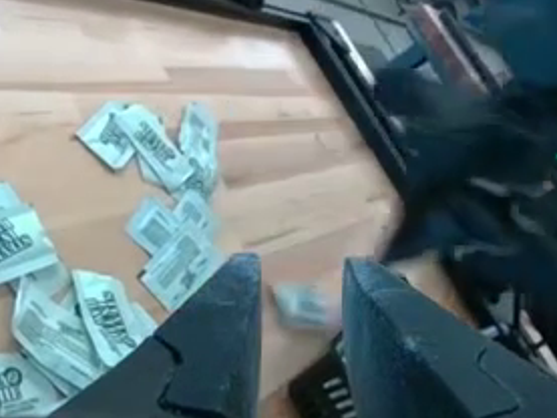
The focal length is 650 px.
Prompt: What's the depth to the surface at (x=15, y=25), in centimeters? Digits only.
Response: 40.0

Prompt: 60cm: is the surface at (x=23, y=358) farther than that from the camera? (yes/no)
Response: No.

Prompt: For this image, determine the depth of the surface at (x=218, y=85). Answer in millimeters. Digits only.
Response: 569

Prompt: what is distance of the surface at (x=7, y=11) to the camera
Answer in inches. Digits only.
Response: 15.7

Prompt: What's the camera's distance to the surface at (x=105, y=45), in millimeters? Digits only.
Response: 466

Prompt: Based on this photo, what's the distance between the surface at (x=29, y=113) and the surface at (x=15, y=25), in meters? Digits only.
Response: 0.072

